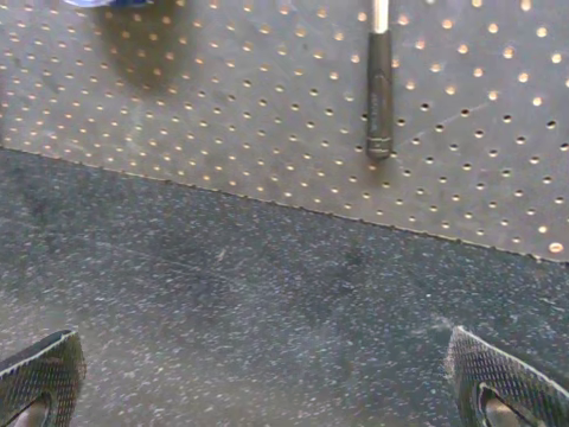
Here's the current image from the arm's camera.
<question>What depth does the camera see the spot at pixel (408, 333) at? A rough figure will do.</question>
<answer>I'd say 25 centimeters.</answer>
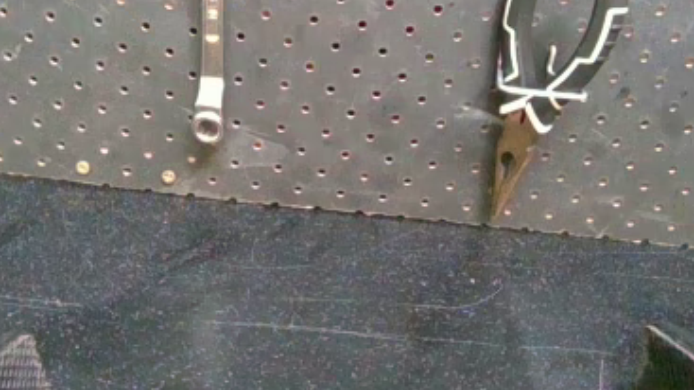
<question>What depth does the camera see the spot at pixel (210, 163) at? A rough figure will do.</question>
<answer>I'd say 37 centimeters.</answer>
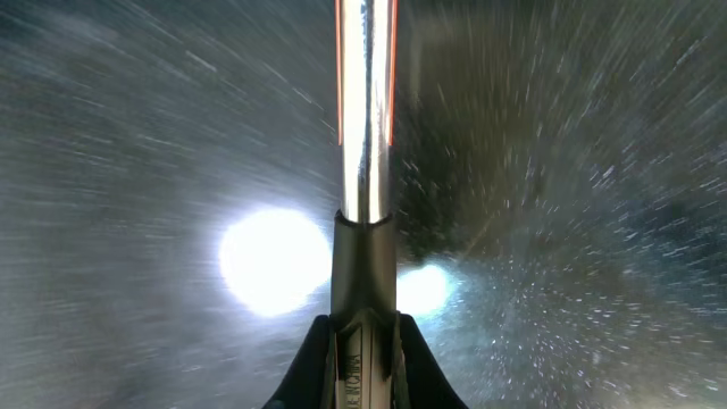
<question>What depth does the camera see the spot at pixel (552, 91) at? A rough figure will do.</question>
<answer>I'd say 12 centimeters.</answer>
